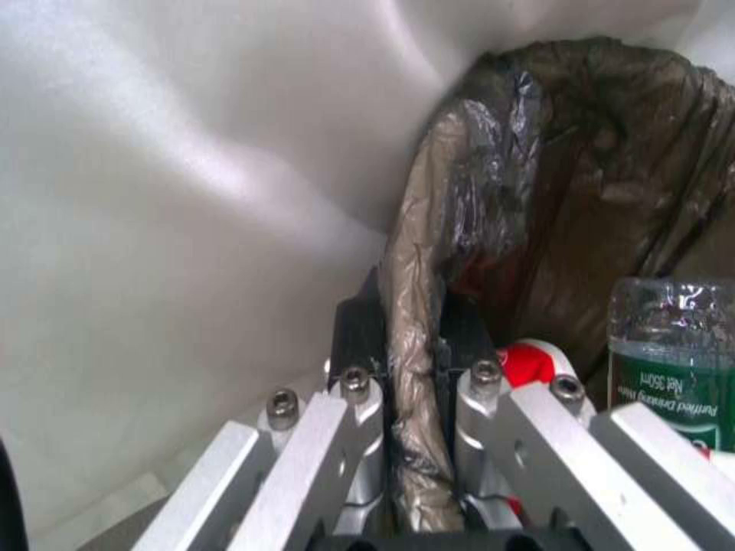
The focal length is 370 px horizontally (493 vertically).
Q1. What's the spatial distance between the spot at (527, 322) and the spot at (572, 191)? In centimetres, please. Digits only.
A1. 8.5

Q2. I want the one farther from the camera, the spot at (572, 191) or the spot at (527, 322).
A2. spot at (527, 322)

Q3. The spot at (409, 334) is how far from the camera? In centimetres, please. Digits only.
A3. 10.7

Q4. Of the spot at (213, 296) and the spot at (544, 275), which one is farther from the camera?
A4. spot at (544, 275)

Q5. Okay, the spot at (334, 493) versus the spot at (315, 161): which one's closer to the camera?
A5. spot at (334, 493)

